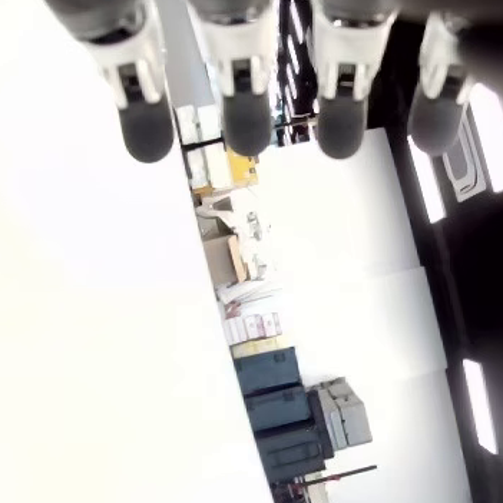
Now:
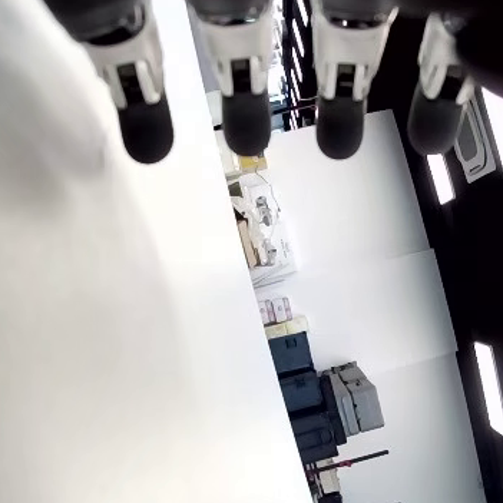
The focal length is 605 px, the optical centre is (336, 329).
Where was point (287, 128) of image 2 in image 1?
[281, 144]
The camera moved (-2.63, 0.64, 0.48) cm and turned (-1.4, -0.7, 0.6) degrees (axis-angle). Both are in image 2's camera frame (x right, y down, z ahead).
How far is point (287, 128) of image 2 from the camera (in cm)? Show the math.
Match in image 1: (281, 144)
Lens distortion: too large to triangulate
Depth: about 630.9 cm
